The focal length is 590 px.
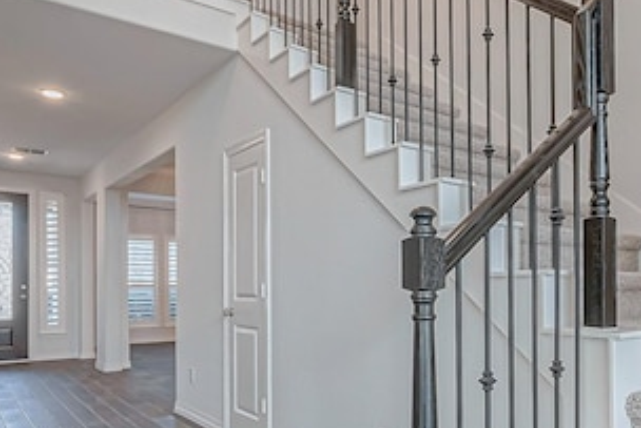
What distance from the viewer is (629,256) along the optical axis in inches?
106

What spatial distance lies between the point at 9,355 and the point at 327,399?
6402 millimetres

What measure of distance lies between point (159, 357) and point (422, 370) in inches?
298

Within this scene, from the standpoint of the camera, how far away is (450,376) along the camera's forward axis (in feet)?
7.80

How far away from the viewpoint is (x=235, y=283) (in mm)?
4082

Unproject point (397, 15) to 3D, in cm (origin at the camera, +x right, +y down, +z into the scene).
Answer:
(58, -144, 441)

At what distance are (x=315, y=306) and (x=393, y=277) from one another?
661 mm

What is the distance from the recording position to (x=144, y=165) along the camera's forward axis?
19.7 feet

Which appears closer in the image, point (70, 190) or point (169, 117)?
point (169, 117)

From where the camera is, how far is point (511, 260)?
1.61m

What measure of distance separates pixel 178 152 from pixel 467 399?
3.55 metres

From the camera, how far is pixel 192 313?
4.69 m

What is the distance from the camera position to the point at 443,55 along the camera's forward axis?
12.9 feet

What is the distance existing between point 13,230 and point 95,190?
1.52 meters

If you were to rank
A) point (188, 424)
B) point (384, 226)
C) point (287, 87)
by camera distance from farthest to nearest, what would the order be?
point (188, 424), point (287, 87), point (384, 226)

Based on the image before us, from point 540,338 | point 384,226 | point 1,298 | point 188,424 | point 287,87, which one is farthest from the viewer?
point 1,298

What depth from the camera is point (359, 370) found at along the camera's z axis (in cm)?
285

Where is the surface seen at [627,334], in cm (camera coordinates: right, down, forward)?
(90, 35, 164)

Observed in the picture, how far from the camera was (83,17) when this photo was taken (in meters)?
3.65

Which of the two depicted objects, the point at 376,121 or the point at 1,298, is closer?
the point at 376,121

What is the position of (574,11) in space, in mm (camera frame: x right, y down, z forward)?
(842, -661, 1929)

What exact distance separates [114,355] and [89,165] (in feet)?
7.93

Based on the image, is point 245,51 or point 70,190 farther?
point 70,190
